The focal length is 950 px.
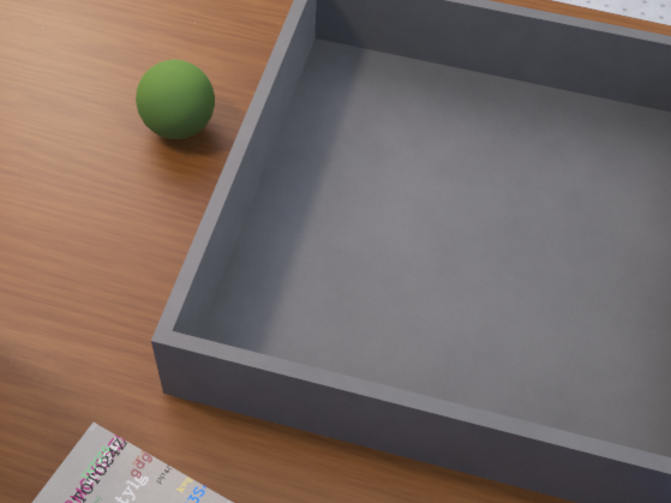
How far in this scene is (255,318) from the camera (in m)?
0.462

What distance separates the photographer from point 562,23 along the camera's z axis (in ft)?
1.714

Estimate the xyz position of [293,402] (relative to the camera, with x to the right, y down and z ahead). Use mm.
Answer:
(-18, 66, 412)

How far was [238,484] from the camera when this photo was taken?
1.367ft

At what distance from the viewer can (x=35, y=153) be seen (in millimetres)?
519

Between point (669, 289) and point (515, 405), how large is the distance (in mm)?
107

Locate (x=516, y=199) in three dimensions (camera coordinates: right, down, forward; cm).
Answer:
(9.7, -2.8, 51.2)

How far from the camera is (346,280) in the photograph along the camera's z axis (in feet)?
1.566

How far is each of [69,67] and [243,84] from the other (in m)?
0.104

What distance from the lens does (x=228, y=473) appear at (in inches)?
16.51

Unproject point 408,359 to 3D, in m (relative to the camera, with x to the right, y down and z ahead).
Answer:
(0.035, 0.052, 0.453)

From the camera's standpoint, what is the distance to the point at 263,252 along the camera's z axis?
0.484 meters

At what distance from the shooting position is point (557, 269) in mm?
487

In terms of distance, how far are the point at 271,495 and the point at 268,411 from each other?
37 millimetres

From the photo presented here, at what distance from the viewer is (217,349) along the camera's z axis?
0.398 meters
